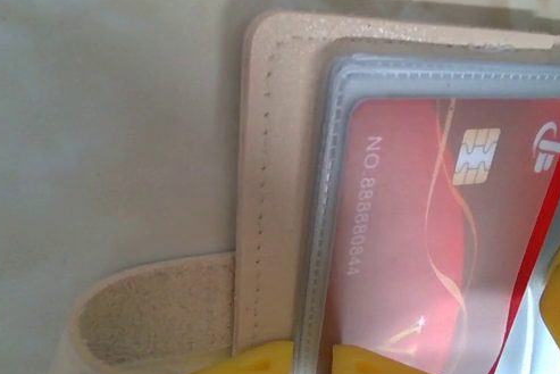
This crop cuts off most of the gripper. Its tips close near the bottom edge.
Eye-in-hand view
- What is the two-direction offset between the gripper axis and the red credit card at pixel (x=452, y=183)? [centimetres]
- right 2.6 cm; up 3.8 cm
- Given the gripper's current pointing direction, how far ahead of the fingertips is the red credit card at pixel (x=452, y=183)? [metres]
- 0.007 m
